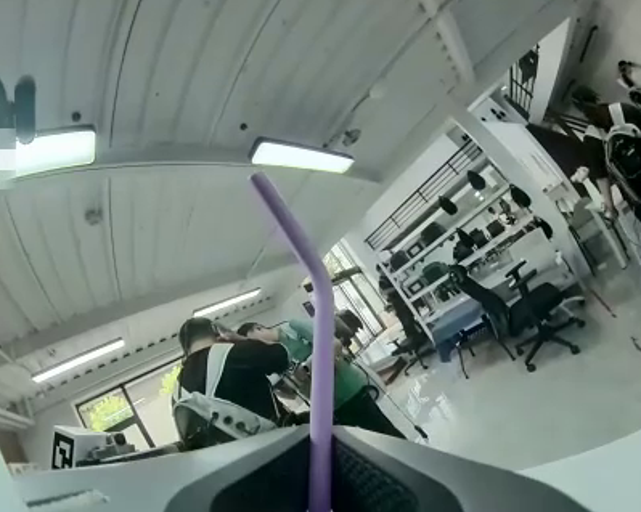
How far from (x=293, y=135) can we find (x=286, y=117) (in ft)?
0.71

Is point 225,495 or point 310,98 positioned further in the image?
point 310,98

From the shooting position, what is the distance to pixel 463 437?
4.316ft

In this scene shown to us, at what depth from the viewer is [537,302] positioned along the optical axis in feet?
4.91

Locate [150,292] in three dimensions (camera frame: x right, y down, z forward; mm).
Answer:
(-2112, 371, 2657)

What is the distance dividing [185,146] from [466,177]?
2.86m

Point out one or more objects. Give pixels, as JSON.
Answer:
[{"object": "straw", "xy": [314, 435]}]

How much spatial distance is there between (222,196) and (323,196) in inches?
59.26

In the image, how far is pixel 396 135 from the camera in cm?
315.5

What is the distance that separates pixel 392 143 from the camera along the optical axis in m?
3.27

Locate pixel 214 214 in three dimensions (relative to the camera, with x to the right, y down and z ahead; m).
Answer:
(-1.077, -0.454, 2.439)

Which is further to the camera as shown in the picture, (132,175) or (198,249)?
(198,249)

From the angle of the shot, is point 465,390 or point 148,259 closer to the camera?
point 465,390

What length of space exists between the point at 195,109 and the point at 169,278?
201.3cm

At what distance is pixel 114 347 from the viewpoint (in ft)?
7.56

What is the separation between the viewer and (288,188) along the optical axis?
285.0 cm

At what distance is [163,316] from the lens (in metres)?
3.36

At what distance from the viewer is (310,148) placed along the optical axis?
200.9cm
